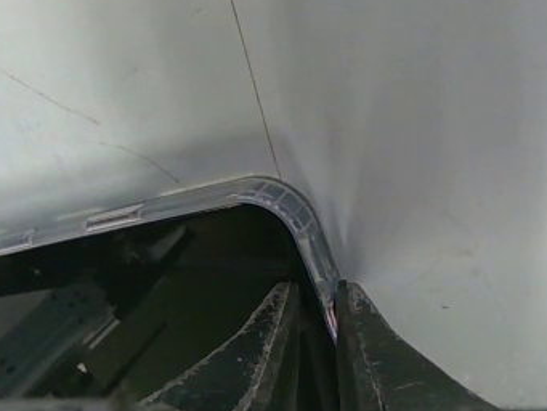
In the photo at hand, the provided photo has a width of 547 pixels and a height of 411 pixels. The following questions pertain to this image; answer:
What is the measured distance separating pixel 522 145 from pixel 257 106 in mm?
60

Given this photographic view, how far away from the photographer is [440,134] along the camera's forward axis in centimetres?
13.3

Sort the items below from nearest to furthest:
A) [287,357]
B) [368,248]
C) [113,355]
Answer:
[287,357]
[368,248]
[113,355]

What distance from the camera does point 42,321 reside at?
0.668ft

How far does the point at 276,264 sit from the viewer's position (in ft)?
0.52

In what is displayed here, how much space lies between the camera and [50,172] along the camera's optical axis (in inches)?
7.31

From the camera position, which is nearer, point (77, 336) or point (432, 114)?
point (432, 114)

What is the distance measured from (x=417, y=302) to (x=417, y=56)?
6.0 centimetres

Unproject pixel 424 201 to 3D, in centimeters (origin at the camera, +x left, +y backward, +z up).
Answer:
(-3.4, -14.1, 0.1)

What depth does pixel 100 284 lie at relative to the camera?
0.610 feet

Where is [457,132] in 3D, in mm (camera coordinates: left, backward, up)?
(-39, -131, 16)

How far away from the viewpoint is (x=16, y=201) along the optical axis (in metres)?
0.20

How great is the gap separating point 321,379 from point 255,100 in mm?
75

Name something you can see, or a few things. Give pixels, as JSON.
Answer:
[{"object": "clear case", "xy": [291, 207]}]

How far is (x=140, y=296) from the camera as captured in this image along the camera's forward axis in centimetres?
18.1

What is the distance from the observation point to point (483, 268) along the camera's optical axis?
0.14 m

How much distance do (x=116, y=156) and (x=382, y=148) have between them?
0.244 feet
